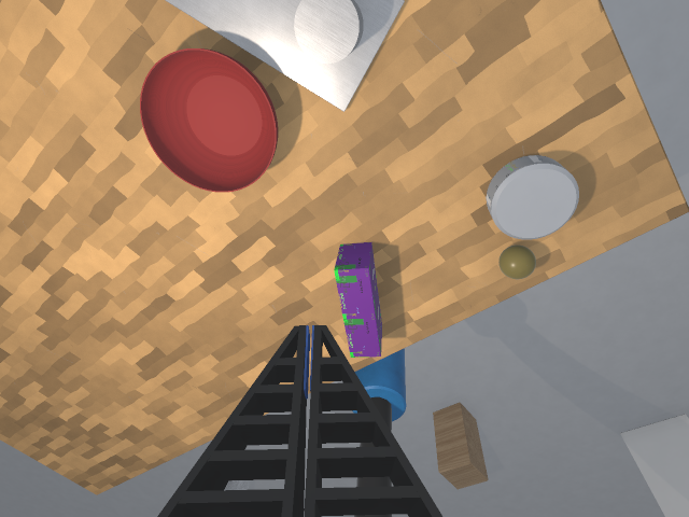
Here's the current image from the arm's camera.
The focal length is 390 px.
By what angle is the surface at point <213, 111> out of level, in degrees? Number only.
0
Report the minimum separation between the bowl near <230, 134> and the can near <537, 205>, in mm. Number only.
228
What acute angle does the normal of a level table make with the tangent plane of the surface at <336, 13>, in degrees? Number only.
90
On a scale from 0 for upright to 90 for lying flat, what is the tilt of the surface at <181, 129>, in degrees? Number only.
48
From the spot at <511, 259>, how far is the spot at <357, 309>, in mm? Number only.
184
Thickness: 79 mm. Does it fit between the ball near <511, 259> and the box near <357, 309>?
yes
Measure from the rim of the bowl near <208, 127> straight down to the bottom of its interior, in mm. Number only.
43
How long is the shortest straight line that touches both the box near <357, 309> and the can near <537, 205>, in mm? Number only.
139
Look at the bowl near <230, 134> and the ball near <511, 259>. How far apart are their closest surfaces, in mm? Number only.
279
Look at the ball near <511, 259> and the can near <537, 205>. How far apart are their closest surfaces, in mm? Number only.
16
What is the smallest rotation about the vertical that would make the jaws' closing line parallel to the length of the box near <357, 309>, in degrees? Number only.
82
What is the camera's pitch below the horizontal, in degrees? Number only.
58
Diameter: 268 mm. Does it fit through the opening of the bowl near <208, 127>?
no
